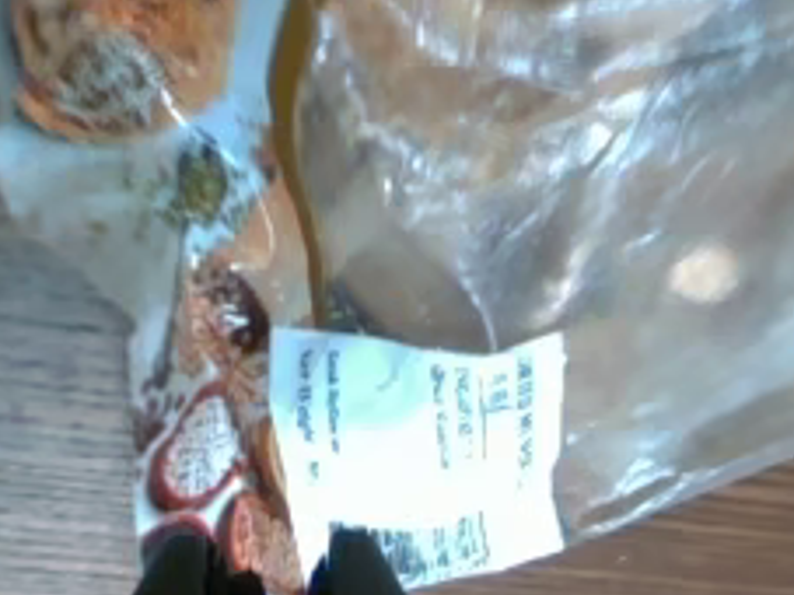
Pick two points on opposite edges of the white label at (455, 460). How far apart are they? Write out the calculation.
Real size ~ 3.8 cm
Endpoints: (283, 457), (552, 462)
Size in pixels = sqrt((552 - 283)**2 + (462 - 457)**2) = 269 px
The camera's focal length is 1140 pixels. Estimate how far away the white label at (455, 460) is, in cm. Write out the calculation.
Depth = focal length * real size / size in pixels = 1140 * 3.8 / 269 = 16.1 cm
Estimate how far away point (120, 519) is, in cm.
19.7
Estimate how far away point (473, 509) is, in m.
0.159
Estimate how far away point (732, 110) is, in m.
0.142
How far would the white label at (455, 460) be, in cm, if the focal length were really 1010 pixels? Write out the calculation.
Depth = focal length * real size / size in pixels = 1010 * 3.8 / 269 = 14.3 cm
